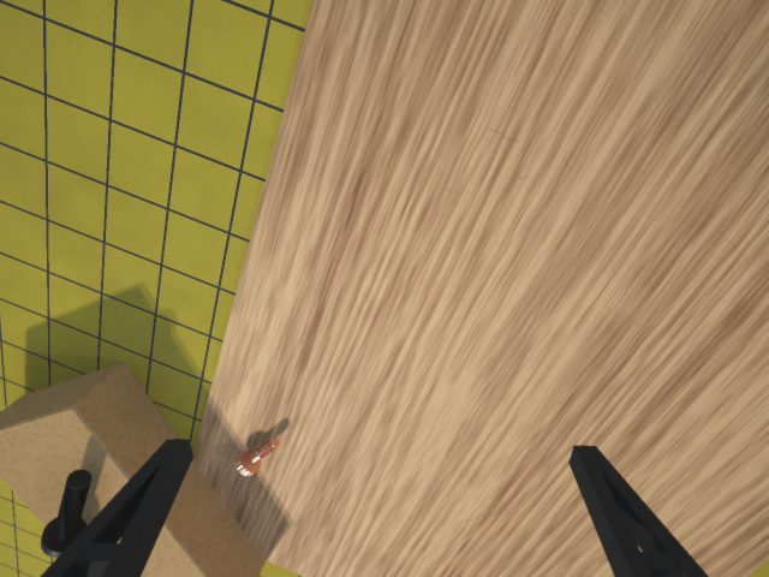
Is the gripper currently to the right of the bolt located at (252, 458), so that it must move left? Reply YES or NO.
YES.

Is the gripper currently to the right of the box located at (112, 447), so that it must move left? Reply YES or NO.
YES.

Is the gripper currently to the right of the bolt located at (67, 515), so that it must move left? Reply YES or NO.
YES.

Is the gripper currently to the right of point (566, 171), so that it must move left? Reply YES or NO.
NO.

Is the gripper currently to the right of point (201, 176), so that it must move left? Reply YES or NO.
YES.

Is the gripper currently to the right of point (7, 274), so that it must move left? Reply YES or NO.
YES.

